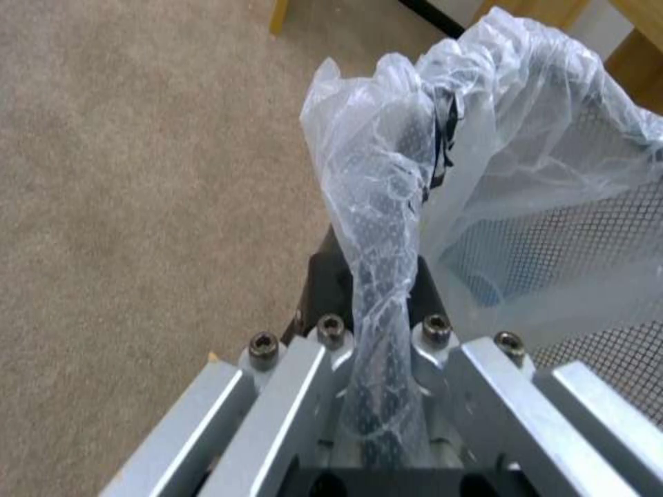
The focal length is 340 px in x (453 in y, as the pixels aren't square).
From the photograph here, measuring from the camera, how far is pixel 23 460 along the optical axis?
30.2cm

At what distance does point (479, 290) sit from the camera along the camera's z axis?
0.211 m

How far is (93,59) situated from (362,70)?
62.5 centimetres

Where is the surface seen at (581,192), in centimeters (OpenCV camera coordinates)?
(13.2, -2.3, 17.4)

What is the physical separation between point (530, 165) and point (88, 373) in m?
0.421

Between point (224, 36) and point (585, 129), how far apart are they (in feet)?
2.378

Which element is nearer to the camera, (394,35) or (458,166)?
(458,166)

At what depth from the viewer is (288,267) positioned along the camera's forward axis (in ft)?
1.707

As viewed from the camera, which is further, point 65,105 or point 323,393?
point 65,105

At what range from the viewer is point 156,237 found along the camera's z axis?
1.471 ft

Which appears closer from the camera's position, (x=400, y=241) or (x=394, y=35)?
(x=400, y=241)

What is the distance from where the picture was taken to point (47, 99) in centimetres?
46.8

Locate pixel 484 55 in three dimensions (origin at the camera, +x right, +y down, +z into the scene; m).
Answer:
(0.055, -0.052, 0.118)

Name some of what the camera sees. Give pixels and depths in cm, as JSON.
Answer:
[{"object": "trash bin", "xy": [553, 228], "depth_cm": 18.8}]

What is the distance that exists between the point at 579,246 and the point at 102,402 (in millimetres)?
428

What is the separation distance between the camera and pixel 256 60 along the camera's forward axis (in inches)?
28.67

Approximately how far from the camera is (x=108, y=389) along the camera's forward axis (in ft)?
1.154

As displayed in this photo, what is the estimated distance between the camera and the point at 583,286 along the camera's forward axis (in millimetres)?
197
